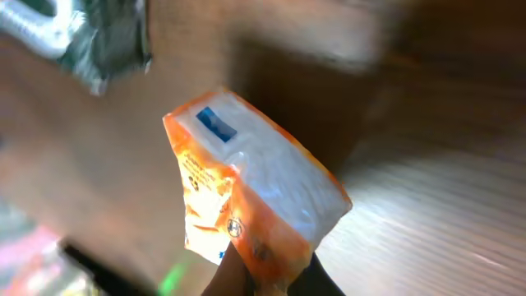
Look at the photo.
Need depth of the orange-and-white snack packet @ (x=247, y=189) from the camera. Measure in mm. I'd estimate 66 millimetres.
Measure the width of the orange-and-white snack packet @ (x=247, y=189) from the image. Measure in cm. Just about 5.0 centimetres.
